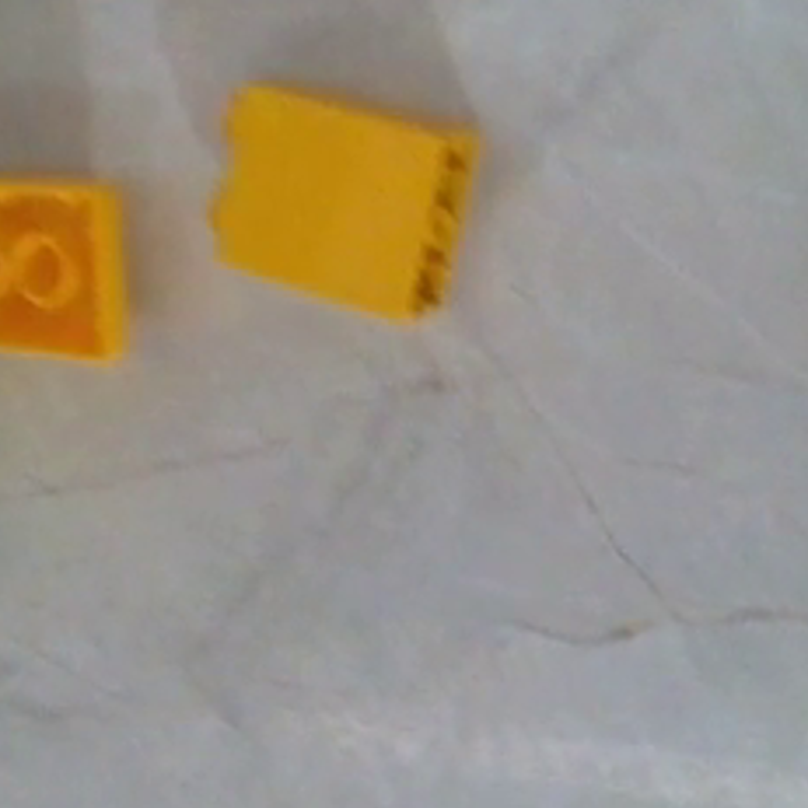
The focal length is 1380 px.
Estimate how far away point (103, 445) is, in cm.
28.6
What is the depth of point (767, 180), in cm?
20.7
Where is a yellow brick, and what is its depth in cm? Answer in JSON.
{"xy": [344, 197], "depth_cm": 22.5}
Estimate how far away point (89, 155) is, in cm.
26.7
